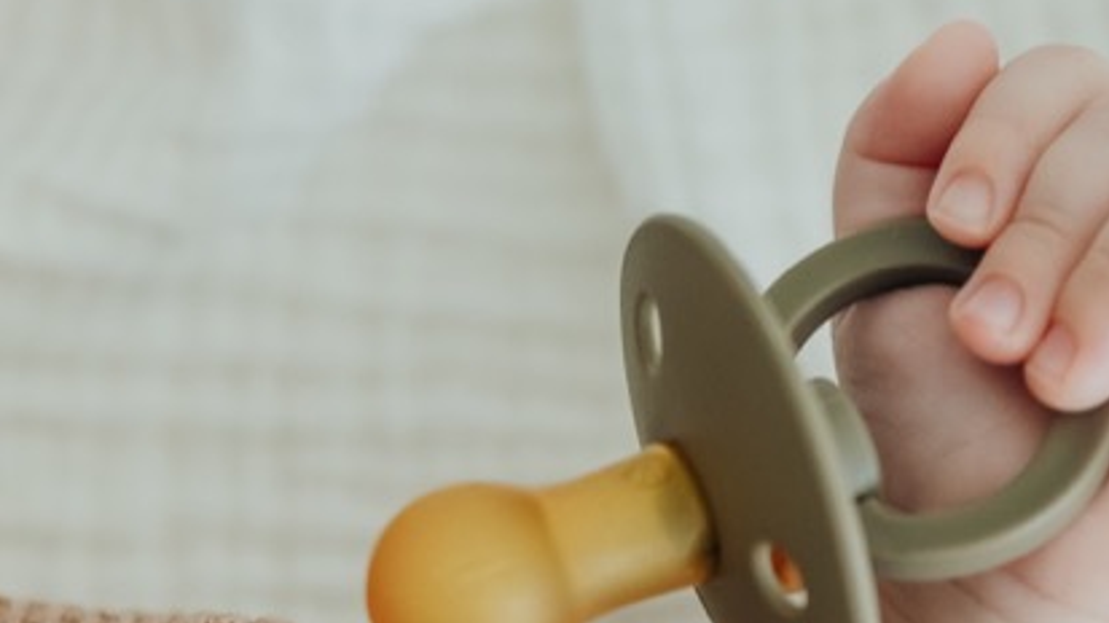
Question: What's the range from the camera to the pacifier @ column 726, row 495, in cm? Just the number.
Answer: 30.6

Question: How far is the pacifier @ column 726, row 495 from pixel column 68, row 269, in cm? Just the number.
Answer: 15.0

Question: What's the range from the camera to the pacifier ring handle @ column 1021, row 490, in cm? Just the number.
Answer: 32.2

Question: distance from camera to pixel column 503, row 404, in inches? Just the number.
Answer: 16.8

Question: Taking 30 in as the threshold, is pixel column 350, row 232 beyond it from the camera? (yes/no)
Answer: No

